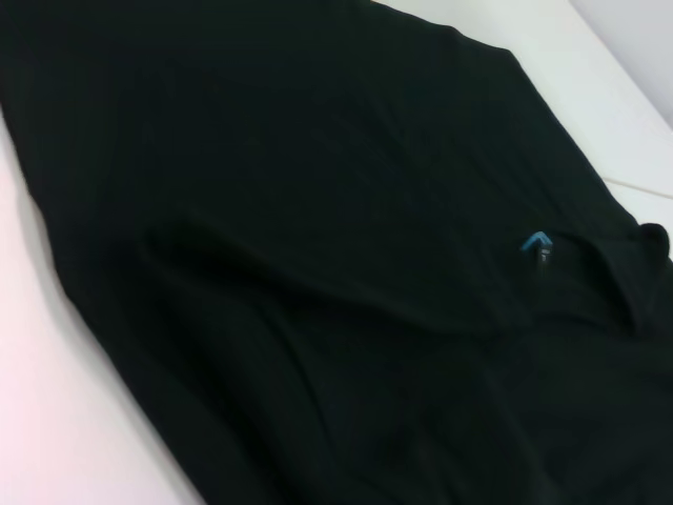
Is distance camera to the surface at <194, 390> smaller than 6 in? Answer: Nope.
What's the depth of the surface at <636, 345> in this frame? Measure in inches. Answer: About 16.5 in.
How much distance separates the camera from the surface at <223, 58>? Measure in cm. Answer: About 34.3 cm.
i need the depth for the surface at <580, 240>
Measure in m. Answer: About 0.472 m.
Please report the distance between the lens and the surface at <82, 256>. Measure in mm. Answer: About 223 mm.
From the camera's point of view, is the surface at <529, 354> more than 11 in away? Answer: Yep.
